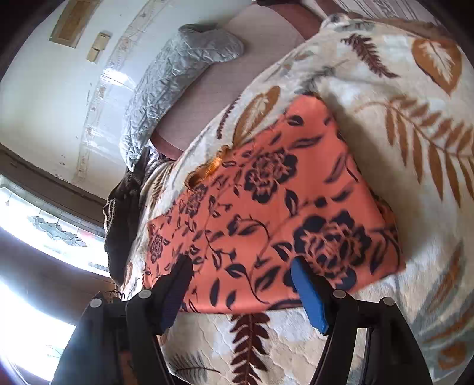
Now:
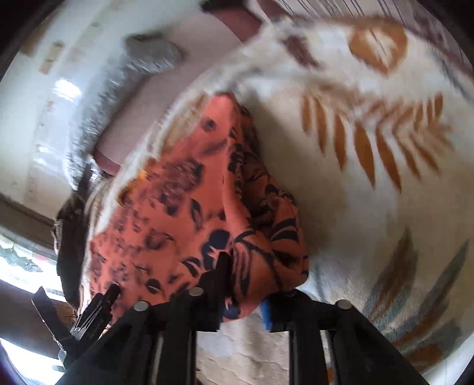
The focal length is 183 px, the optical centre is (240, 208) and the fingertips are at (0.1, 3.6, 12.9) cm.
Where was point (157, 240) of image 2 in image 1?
[244, 226]
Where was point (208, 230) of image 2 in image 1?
[302, 216]
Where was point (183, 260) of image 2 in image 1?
[273, 244]
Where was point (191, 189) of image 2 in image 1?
[285, 179]
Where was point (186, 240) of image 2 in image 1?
[279, 226]
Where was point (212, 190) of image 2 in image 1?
[308, 181]
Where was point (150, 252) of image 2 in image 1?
[233, 237]
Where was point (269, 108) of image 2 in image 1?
[352, 112]
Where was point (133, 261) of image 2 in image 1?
[208, 245]
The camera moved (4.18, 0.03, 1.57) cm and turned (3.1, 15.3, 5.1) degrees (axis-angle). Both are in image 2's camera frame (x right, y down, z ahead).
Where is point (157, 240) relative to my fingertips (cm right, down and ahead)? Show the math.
Same point in image 1: (244, 226)
Lens distortion: too large to triangulate
Depth ≈ 17.6 cm
Right of the camera ≈ -8.7 cm
Down from the camera ≈ 3.3 cm
From the fingertips = (right, down, depth) - fingertips = (-8.7, 3.3, 17.6) - (0.1, 3.6, 12.9) = (-8.8, -0.3, 4.7) cm
Between the fingers? no
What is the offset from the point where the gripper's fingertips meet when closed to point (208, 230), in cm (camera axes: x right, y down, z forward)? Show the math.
Same point in image 1: (302, 216)
Lens distortion: too large to triangulate
Depth ≈ 13.9 cm
Right of the camera = (x - centre x) · depth / focal length = (208 - 240) · 13.9 / 183 = -2.4 cm
Down from the camera = (y - centre y) · depth / focal length = (230 - 208) · 13.9 / 183 = 1.7 cm
From the fingertips = (right, down, depth) - fingertips = (-2.4, 1.7, 13.9) - (0.1, 3.6, 12.9) = (-2.5, -1.9, 1.0) cm
Between the fingers? maybe
